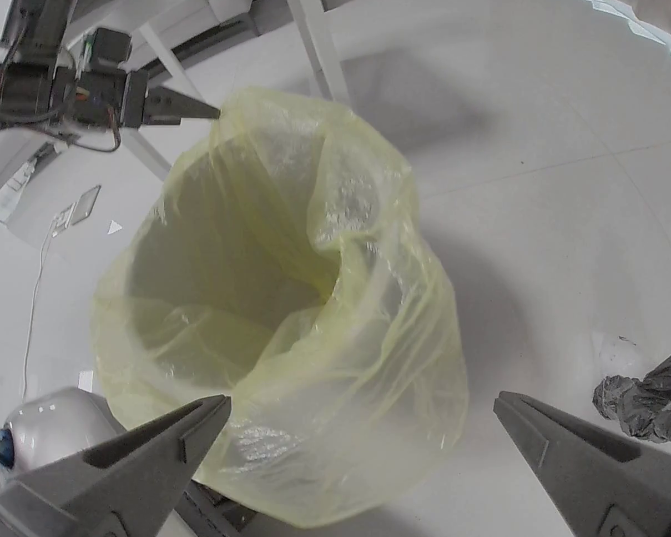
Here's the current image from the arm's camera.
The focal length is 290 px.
Input: Under 20 cm from the camera, the spot at [412, 496]? Write 1 for yes and 0 for no.
Output: 0
Input: Is it the spot at [452, 151] or the spot at [470, 226] that's farther from the camera?
Output: spot at [452, 151]
Input: I'd like to know the distance between the spot at [470, 226] and the spot at [482, 257]. Answer in centimetres.
Output: 5.2
